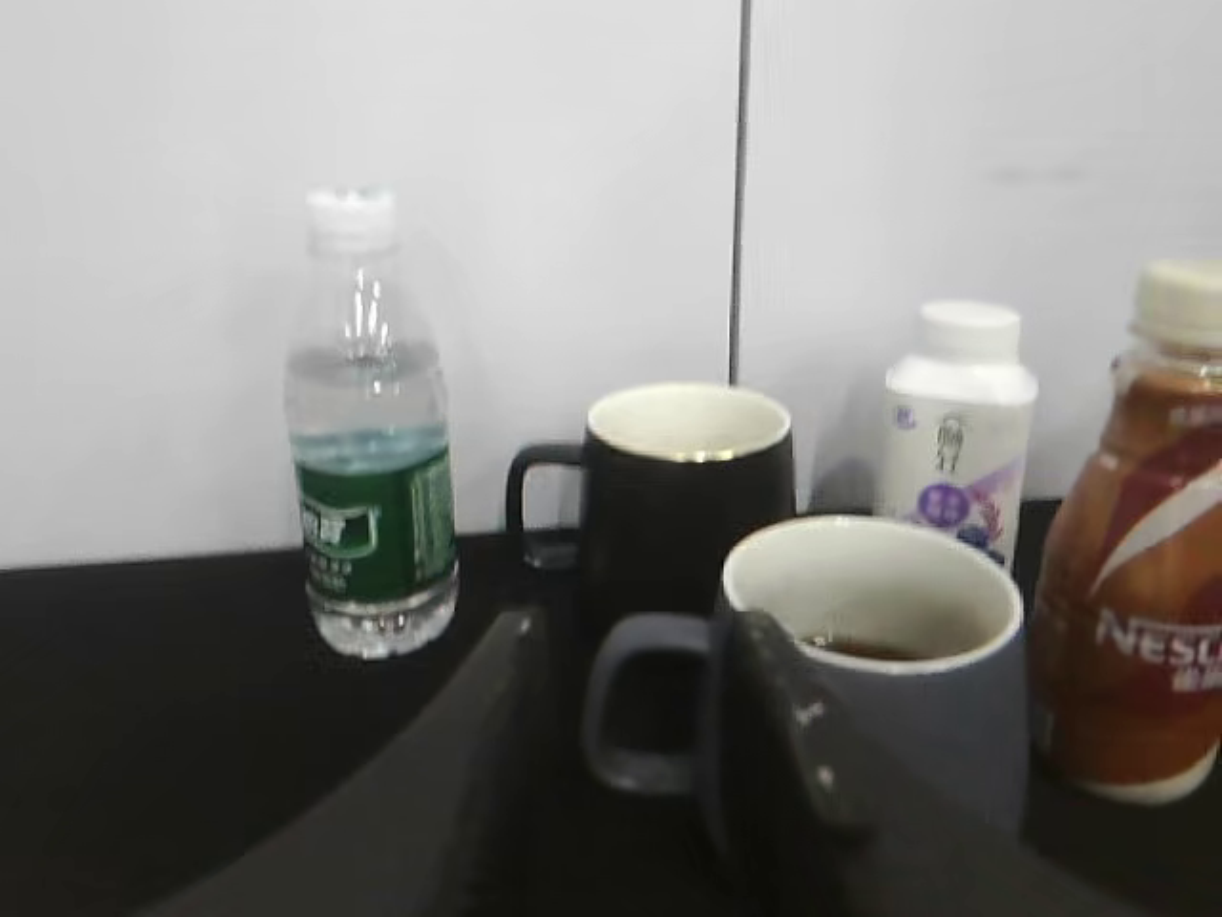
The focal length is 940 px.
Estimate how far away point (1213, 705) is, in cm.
27.7
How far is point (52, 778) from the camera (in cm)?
30.6
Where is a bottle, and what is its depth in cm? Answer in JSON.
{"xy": [363, 377], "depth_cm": 34.2}
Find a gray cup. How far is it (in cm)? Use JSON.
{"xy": [860, 583], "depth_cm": 28.8}
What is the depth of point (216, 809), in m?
0.292
